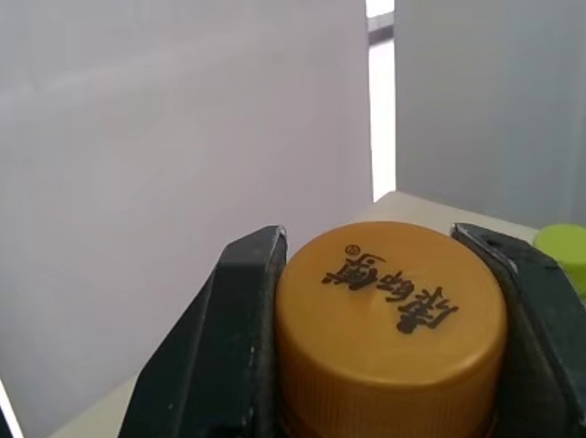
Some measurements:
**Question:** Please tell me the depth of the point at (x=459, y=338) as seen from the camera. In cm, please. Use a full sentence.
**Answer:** Along the camera's viewing axis, the point at (x=459, y=338) is 6.8 cm out.

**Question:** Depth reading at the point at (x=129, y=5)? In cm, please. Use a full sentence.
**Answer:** The camera sees the point at (x=129, y=5) at a depth of 64.0 cm.

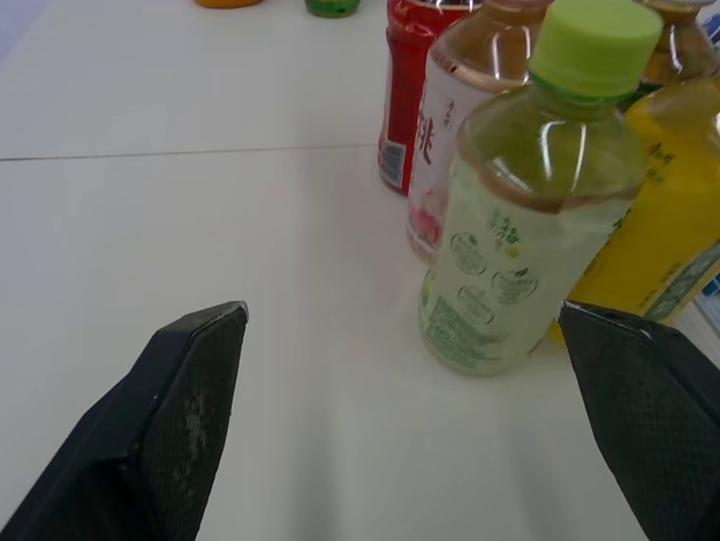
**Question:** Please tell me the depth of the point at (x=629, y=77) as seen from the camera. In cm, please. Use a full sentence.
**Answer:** Along the camera's viewing axis, the point at (x=629, y=77) is 12.0 cm out.

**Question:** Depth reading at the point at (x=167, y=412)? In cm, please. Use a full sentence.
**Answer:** The camera sees the point at (x=167, y=412) at a depth of 6.3 cm.

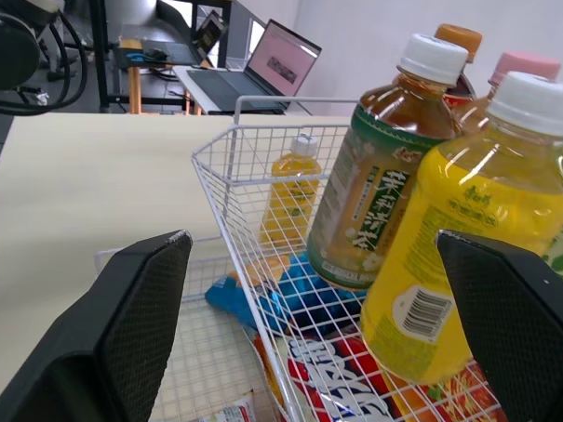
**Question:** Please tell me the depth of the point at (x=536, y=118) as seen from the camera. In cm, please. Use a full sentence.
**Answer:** Along the camera's viewing axis, the point at (x=536, y=118) is 12.9 cm out.

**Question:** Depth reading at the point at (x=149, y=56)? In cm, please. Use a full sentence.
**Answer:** The camera sees the point at (x=149, y=56) at a depth of 160.2 cm.

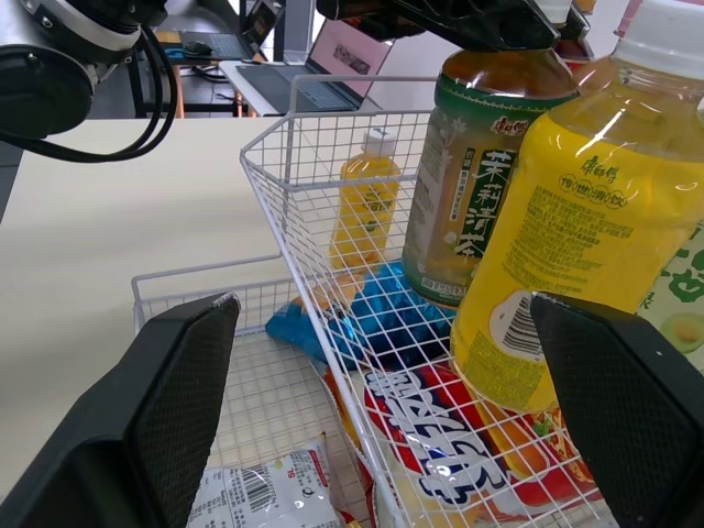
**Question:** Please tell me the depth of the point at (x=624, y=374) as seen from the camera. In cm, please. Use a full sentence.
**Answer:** Along the camera's viewing axis, the point at (x=624, y=374) is 6.9 cm out.

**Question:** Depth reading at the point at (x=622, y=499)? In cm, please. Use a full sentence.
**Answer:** The camera sees the point at (x=622, y=499) at a depth of 7.0 cm.

